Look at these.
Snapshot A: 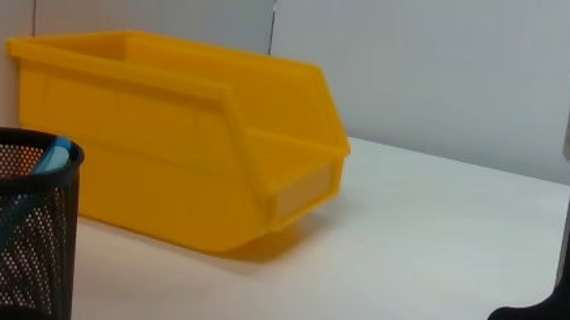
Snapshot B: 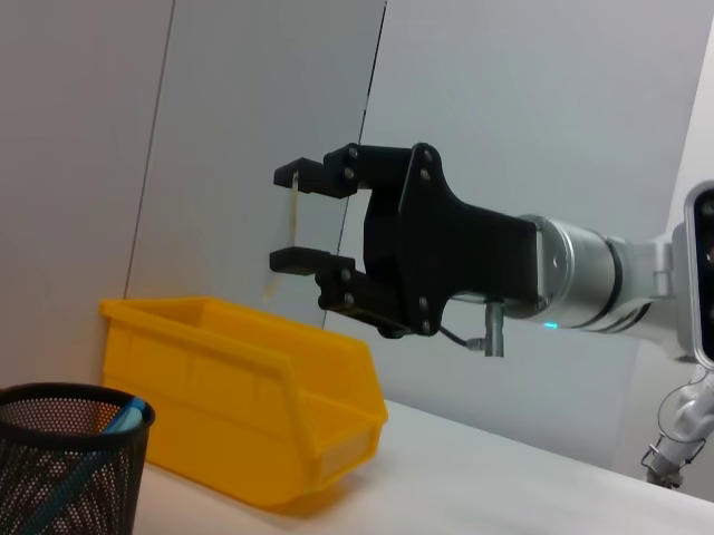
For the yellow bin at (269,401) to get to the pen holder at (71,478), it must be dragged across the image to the left.
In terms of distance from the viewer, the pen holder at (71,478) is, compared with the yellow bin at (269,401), closer.
